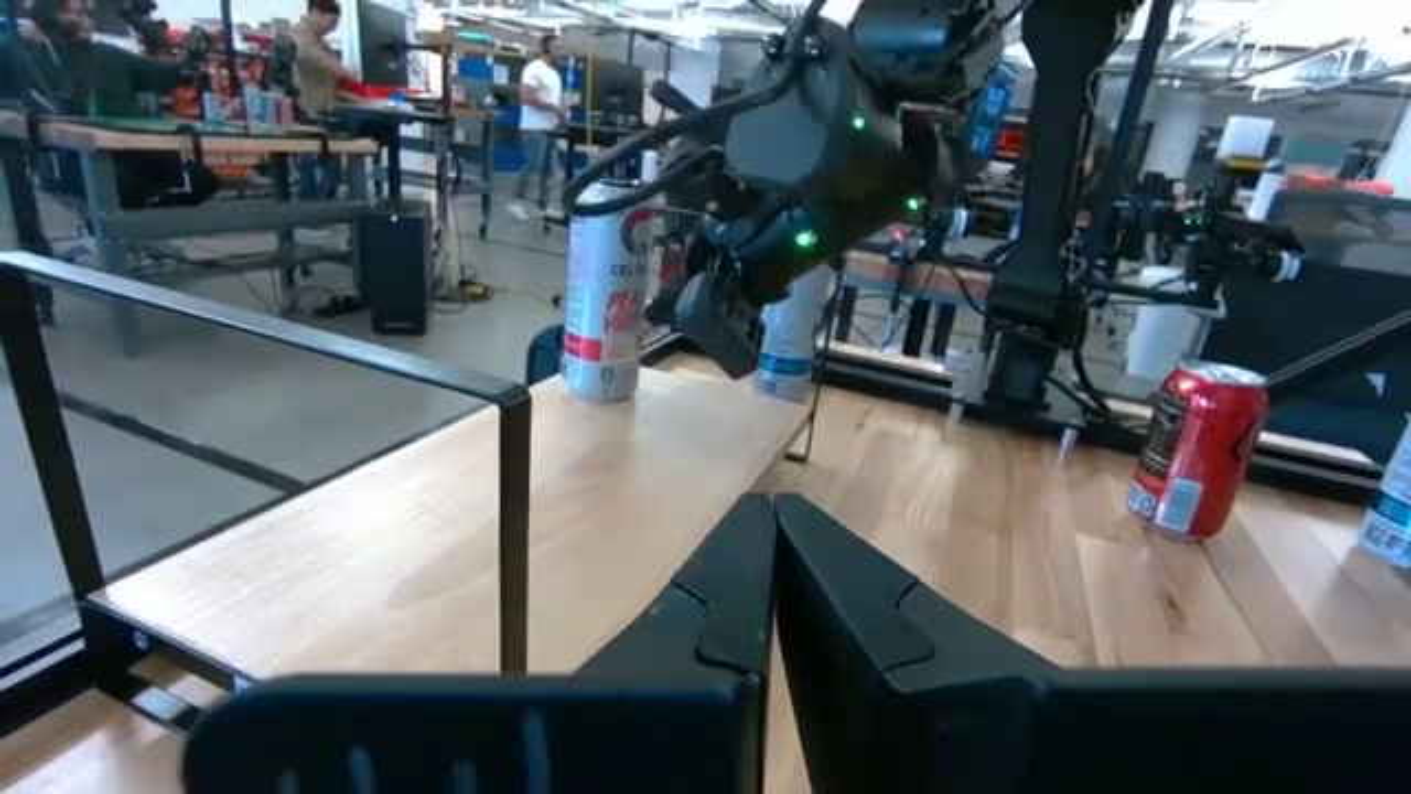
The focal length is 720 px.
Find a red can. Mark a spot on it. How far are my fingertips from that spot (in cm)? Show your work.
Where the fingertips would meet: at (777, 529), depth ≈ 11.0 cm
Red can: at (1213, 398), depth ≈ 48.7 cm
Forward = object depth − fingertip depth = 48.7 − 11.0 = 37.7 cm
Right of the fingertips ≈ 33.6 cm
Down from the fingertips ≈ -2.3 cm
Straight-line distance = √(forward² + right² + down²) = √(37.7² + 33.6² + (-2.3)²) = 50.6 cm
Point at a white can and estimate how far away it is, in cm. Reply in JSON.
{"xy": [605, 294], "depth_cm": 50.2}
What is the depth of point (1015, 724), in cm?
3.9
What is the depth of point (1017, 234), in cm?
65.0
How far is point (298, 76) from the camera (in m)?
3.376
